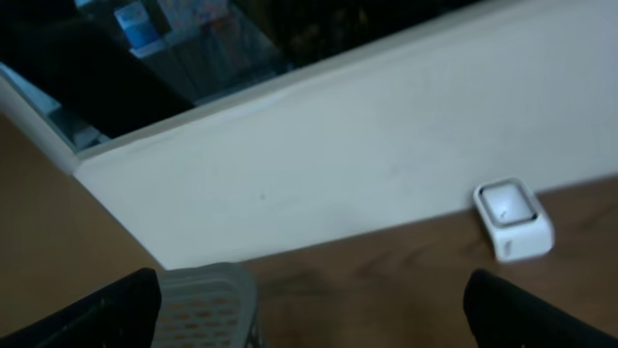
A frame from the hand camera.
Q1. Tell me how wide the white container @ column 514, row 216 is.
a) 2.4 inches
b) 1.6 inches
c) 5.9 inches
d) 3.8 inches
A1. d) 3.8 inches

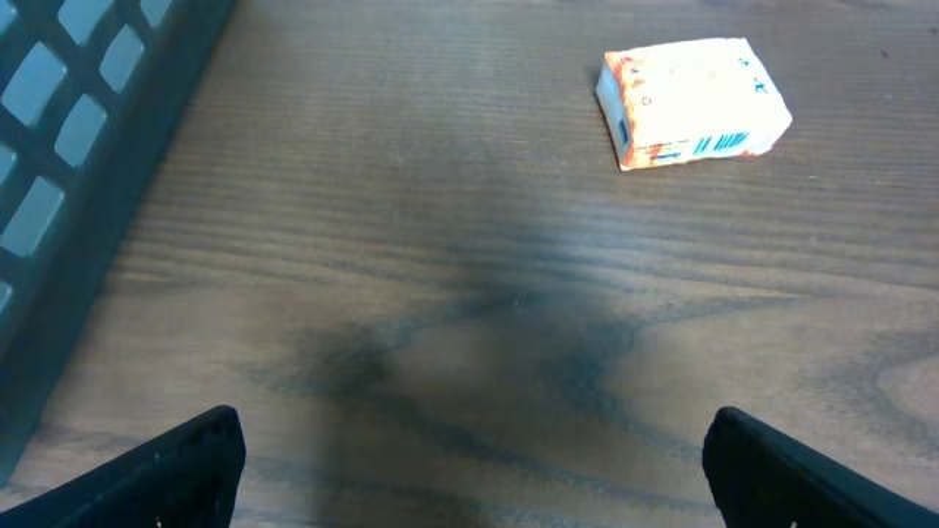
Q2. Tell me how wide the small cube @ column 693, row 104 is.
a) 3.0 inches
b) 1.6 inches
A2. a) 3.0 inches

